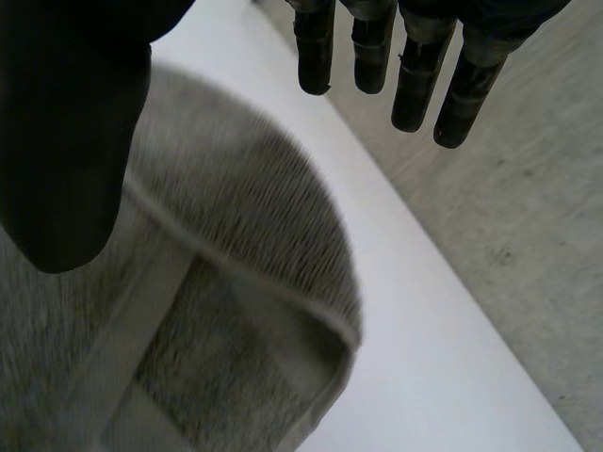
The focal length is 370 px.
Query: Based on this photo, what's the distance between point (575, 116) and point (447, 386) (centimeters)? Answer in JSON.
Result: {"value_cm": 39.7}
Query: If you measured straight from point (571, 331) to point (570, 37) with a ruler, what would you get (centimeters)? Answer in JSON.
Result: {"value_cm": 39.0}
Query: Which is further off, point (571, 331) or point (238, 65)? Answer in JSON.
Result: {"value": "point (238, 65)"}
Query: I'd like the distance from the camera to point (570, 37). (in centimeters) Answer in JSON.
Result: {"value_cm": 49.0}
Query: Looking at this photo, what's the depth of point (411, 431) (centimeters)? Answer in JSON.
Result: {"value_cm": 26.5}
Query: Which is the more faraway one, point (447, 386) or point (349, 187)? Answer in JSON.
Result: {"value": "point (349, 187)"}
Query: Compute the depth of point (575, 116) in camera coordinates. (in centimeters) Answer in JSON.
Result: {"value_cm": 48.4}
